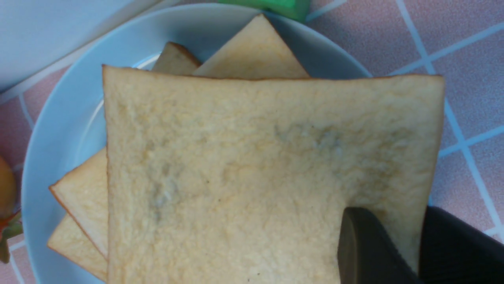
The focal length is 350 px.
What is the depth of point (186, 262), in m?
0.12
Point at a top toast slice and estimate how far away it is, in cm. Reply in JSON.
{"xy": [236, 178], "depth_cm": 11.3}
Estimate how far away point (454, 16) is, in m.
0.17
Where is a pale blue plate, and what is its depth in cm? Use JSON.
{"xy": [50, 138], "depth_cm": 17.8}
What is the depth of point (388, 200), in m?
0.10
